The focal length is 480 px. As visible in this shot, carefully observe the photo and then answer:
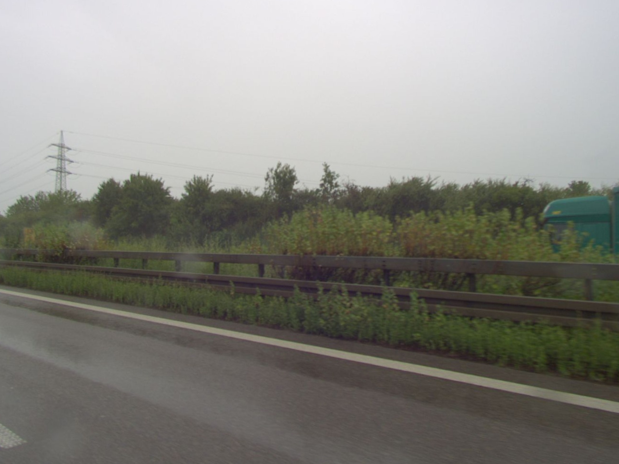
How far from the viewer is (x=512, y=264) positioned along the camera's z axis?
6.22 meters

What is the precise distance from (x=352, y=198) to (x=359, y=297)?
3464cm

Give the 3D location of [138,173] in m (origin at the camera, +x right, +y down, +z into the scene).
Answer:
(-21.55, -7.21, 58.68)

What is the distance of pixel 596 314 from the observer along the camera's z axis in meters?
5.46

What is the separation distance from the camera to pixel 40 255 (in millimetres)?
14801

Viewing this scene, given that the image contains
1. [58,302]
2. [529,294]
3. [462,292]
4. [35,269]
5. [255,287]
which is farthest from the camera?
[35,269]

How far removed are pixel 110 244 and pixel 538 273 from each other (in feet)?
37.6

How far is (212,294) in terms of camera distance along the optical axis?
362 inches

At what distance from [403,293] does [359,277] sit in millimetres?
1962

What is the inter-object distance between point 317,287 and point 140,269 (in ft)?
19.2

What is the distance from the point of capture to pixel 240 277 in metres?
8.91

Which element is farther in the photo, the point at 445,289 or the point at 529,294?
the point at 445,289

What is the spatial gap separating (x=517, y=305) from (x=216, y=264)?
6.33 metres

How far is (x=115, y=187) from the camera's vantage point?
2502 inches

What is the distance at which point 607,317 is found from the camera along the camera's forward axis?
531 centimetres

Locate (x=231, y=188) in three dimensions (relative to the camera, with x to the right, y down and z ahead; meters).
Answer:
(-8.41, -4.51, 50.84)

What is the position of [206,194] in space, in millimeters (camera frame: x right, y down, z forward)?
(-11165, -3917, 50648)

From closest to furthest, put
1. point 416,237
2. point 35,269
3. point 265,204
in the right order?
point 416,237 → point 35,269 → point 265,204

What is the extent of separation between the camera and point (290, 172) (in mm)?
44353

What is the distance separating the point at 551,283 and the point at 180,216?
4605 cm

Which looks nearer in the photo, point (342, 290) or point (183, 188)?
point (342, 290)

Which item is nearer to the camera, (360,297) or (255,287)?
(360,297)

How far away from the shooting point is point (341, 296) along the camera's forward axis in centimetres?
724
